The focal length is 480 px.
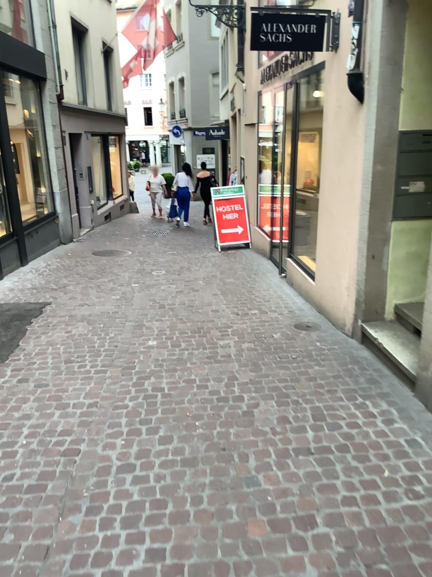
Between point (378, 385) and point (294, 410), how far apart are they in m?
0.70

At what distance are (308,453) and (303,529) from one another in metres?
0.56

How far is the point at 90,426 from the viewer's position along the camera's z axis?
2920mm

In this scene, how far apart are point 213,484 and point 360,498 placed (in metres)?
0.69

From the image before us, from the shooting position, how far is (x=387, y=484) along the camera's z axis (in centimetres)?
230

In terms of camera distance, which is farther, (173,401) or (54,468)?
(173,401)

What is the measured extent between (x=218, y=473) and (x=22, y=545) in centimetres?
94

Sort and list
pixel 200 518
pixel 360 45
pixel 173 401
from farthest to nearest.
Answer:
1. pixel 360 45
2. pixel 173 401
3. pixel 200 518

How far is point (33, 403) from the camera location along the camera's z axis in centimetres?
321

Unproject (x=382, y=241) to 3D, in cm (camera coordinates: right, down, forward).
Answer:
(134, -33, 382)

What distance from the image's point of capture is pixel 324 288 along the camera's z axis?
15.8 ft

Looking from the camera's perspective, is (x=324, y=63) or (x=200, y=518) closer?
(x=200, y=518)

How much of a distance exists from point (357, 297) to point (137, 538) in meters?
2.65

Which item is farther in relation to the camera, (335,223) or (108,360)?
(335,223)

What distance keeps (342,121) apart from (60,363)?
318 centimetres

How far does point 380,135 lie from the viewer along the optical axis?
3.57m

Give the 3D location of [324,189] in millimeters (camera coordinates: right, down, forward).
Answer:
(1048, -892, 4590)

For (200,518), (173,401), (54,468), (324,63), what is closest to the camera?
(200,518)

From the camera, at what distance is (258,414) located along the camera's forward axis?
2984 mm

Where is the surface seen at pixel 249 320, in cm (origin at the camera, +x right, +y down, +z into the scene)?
(35, 38, 482)

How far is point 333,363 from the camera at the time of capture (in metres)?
3.72

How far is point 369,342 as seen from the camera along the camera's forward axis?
4.00 metres

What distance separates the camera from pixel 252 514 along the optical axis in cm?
215
